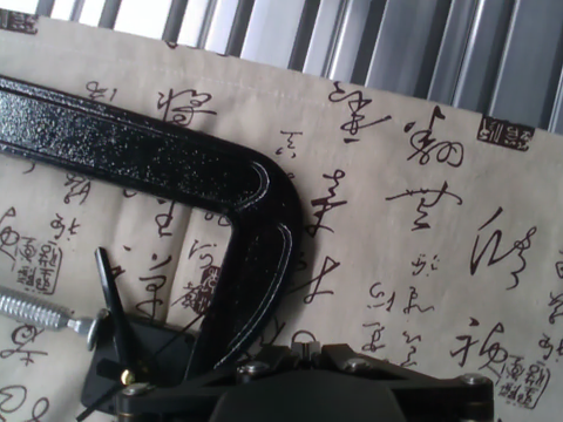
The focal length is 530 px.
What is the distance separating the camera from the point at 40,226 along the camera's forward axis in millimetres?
329

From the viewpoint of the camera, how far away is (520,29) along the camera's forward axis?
322 mm

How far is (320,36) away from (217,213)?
127 mm

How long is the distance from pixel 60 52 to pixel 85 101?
0.039 m

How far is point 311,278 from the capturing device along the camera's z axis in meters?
0.319

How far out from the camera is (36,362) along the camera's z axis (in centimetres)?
32.6

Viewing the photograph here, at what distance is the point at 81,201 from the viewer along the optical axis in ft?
1.076

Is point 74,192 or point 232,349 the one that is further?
point 74,192

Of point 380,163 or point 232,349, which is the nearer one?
point 232,349

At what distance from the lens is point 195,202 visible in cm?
31.4

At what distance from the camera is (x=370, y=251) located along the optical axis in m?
0.318

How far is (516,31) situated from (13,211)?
32.7 cm

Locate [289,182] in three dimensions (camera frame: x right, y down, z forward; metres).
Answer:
(0.005, -0.017, 0.313)

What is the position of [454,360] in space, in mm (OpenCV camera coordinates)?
(103, 89, 311)

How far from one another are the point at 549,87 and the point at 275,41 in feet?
0.566

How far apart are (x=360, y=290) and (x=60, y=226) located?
18.4 cm

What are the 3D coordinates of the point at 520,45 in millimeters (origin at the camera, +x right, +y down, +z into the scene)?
(149, -103, 322)

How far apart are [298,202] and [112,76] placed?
138mm

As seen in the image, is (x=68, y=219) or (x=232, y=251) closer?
(x=232, y=251)

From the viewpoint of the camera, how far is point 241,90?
326mm

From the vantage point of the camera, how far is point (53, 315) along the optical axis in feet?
0.993
